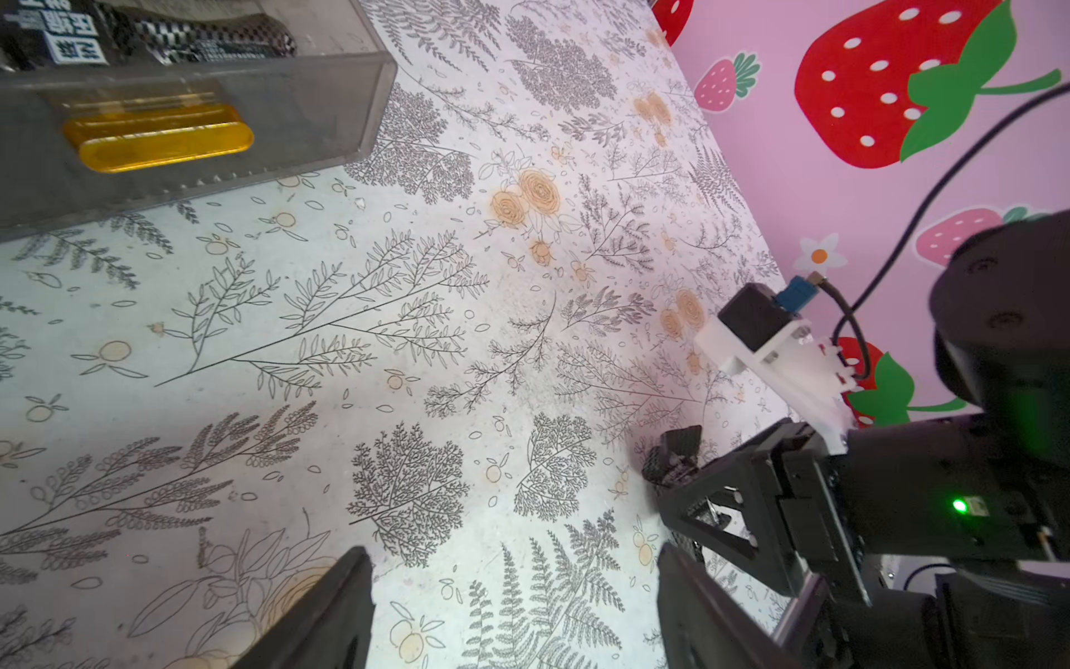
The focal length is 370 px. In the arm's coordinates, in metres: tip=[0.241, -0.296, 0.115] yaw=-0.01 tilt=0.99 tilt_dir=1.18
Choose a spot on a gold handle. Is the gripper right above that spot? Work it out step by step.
Gold handle: pixel (128, 140)
Spot straight below the gripper: (414, 545)
Offset right in the picture ≈ -0.129 m
Offset up in the picture ≈ 0.127 m
Picture right, in the arm's axes = (cos(yaw), sin(yaw)) = (cos(-0.01), sin(-0.01)) = (1.000, -0.010)
Picture up, in the arm's axes = (-sin(yaw), cos(yaw)) = (0.010, 1.000)
Move = offset right × picture right + offset up × picture up = -0.129 × (1.000, -0.010) + 0.127 × (0.010, 1.000) = (-0.128, 0.128) m
New position = tip + move = (0.241, -0.296) + (-0.128, 0.128) = (0.113, -0.168) m
Length of the move = √((-0.128)² + 0.128²) = 0.181 m
Lined up (within 0.02 m)? 0.181 ≥ 0.02, so no
